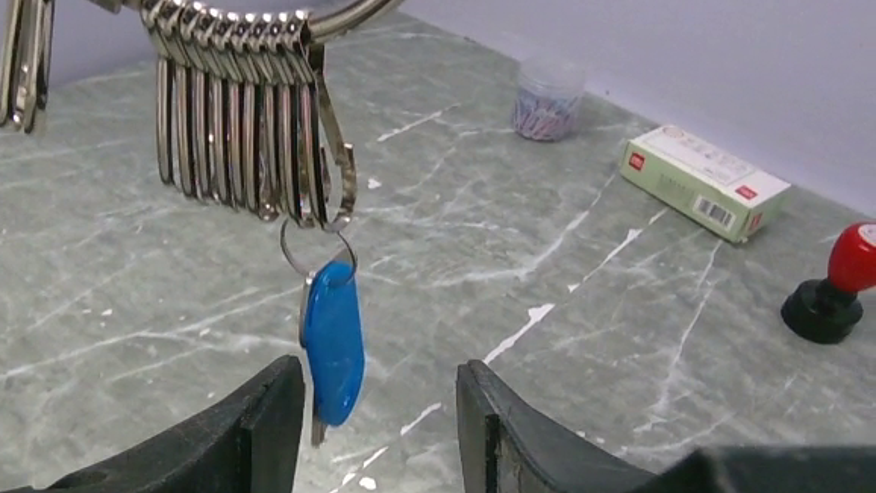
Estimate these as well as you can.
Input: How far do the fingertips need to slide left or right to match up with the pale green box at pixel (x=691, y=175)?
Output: right by 22.2 cm
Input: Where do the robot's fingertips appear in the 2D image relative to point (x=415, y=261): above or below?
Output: below
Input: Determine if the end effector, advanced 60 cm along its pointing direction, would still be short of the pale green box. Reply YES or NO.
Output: NO
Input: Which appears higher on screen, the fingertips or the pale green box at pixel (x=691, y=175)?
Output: the pale green box at pixel (x=691, y=175)
